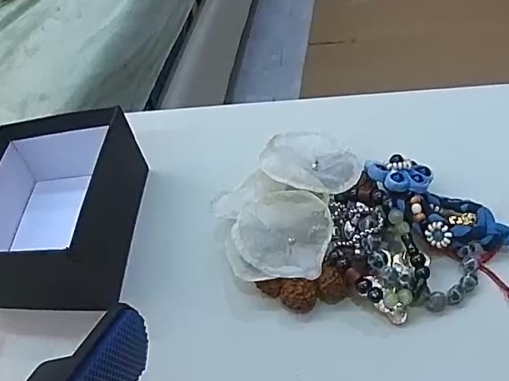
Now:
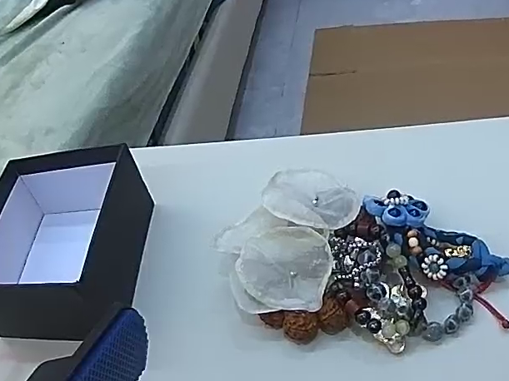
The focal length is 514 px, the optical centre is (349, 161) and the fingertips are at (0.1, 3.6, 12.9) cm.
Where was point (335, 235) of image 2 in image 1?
[335, 200]
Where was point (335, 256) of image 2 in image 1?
[335, 222]
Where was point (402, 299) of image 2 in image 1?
[405, 267]
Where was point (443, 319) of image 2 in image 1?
[447, 288]
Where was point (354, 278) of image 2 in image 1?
[355, 245]
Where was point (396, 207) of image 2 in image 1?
[399, 172]
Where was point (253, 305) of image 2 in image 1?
[250, 273]
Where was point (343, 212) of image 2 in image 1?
[344, 177]
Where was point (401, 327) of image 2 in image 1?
[403, 296]
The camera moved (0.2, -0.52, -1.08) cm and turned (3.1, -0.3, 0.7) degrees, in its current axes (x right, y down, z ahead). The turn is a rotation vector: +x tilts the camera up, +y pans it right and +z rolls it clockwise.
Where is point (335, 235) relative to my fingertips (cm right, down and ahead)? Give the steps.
Match in image 1: (335, 200)
Lens distortion: small
Without the rotation = (335, 200) rotated by (-3.1, 0.3, -0.7) degrees = (338, 228)
Disparity in y = 228 − 235 = -7 px, too small to triangulate
Estimated depth ≈ 29.2 cm
Right of the camera = (x − centre x) × depth / focal length = (335 − 349) × 29.2 / 514 = -0.8 cm
Down from the camera = (y − centre y) × depth / focal length = (235 − 161) × 29.2 / 514 = 4.2 cm
Offset = (right, down, depth) − fingertips = (-0.8, 4.2, 29.2) − (0.1, 3.6, 12.9) = (-0.9, 0.6, 16.3) cm
Is that point where the fingertips would close? no
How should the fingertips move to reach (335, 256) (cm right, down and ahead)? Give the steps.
Match in image 1: (335, 222)
Lens distortion: small
Without the rotation = (335, 222) rotated by (-3.1, 0.3, -0.7) degrees = (339, 251)
Disparity in y = 251 − 256 = -5 px, too small to triangulate
Estimated depth ≈ 27.7 cm
Right of the camera = (x − centre x) × depth / focal length = (335 − 349) × 27.7 / 514 = -0.8 cm
Down from the camera = (y − centre y) × depth / focal length = (256 − 161) × 27.7 / 514 = 5.1 cm
Offset = (right, down, depth) − fingertips = (-0.8, 5.1, 27.7) − (0.1, 3.6, 12.9) = (-0.9, 1.5, 14.8) cm
Is that point where the fingertips would close? no
